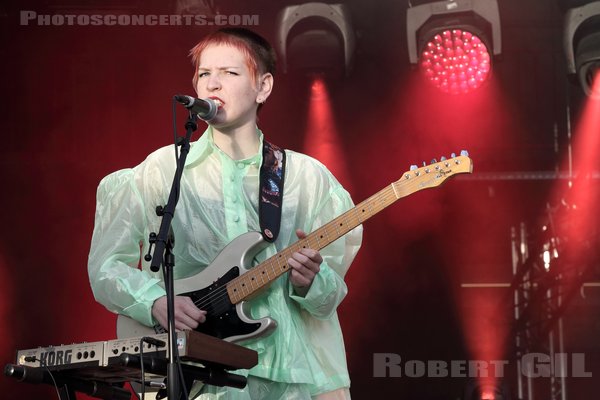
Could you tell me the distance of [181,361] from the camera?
18.6 feet

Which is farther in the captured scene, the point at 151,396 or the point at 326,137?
the point at 326,137

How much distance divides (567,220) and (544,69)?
903 millimetres

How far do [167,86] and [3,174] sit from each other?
1.09 metres

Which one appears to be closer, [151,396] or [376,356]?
[151,396]

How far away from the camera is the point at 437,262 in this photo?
1210cm

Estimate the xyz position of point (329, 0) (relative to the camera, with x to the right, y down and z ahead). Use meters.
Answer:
(0.17, -1.15, 11.48)

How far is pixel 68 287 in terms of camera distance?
11.6 m

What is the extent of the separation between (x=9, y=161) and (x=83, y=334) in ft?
3.59

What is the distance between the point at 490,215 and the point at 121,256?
538 centimetres

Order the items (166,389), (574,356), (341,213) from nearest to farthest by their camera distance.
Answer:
(166,389) < (341,213) < (574,356)

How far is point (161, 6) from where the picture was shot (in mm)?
11437

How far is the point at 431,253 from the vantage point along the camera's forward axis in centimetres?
1206

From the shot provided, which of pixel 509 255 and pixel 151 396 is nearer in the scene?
pixel 151 396

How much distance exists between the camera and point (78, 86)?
11547mm

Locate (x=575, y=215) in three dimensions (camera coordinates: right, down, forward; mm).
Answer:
(1573, 89, 11398)

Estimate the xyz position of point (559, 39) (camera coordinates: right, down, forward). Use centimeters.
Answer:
(150, -93, 1155)

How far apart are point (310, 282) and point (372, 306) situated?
5.47 m

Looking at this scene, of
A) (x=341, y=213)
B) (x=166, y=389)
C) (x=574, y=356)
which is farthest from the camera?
(x=574, y=356)

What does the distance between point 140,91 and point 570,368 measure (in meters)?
2.96

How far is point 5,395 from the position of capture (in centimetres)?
1152

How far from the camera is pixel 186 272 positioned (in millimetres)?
7145

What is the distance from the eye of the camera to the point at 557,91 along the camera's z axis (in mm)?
11687
